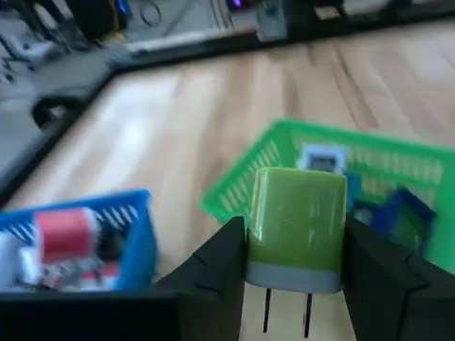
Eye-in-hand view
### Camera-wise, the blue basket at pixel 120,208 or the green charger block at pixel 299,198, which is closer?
The green charger block.

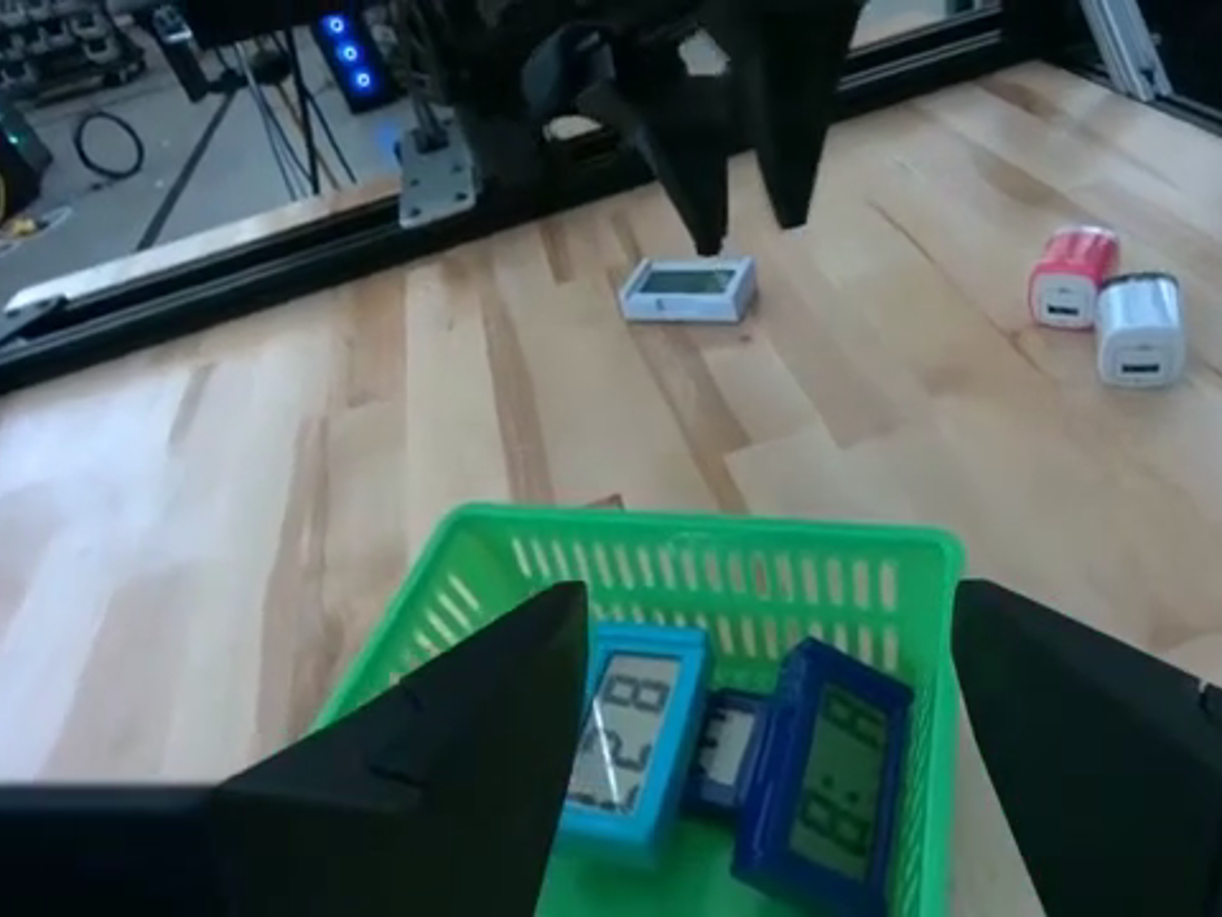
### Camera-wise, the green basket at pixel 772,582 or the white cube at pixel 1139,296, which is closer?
The green basket.

